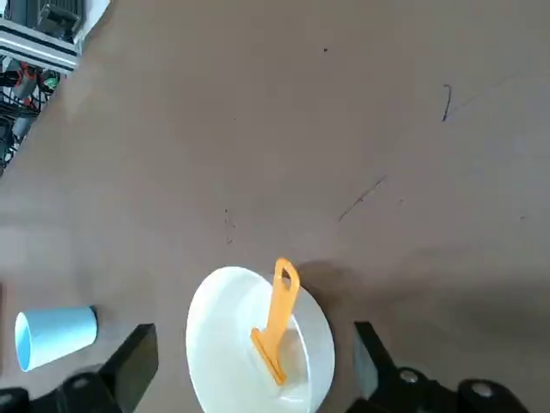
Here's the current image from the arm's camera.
The brush at <277, 318>: less than 30 cm from camera? Write 1 for yes and 0 for no.
=> 1
The spot at <94, 84>: less than 80 cm from camera? Write 1 for yes and 0 for no.
=> 1
The spot at <223, 49>: less than 60 cm from camera? Write 1 for yes and 0 for no.
=> 1
The spot at <403, 209>: less than 28 cm from camera? Write 1 for yes and 0 for no.
=> 1
